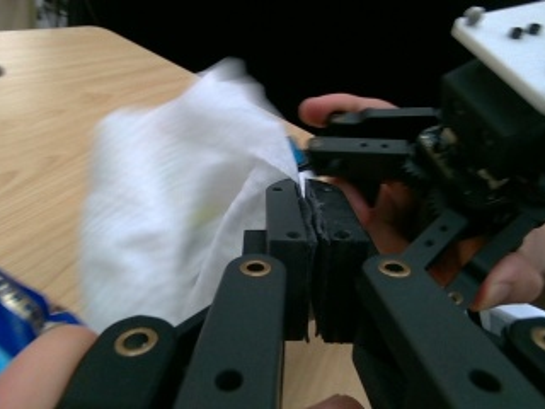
Estimate the distance between the camera and the spot at pixel (482, 70). Report lengths in centimetres. Roughly is fine. Answer: 14 cm
Note to self: check how much farther the spot at pixel (77, 92) is from the camera than the spot at pixel (38, 382). Report lengths in centimetres. Roughly is fine. Answer: 34 cm
What's the range from the camera to the spot at pixel (348, 249)? Report lengths in centimetres. Roughly is fine. Answer: 8 cm
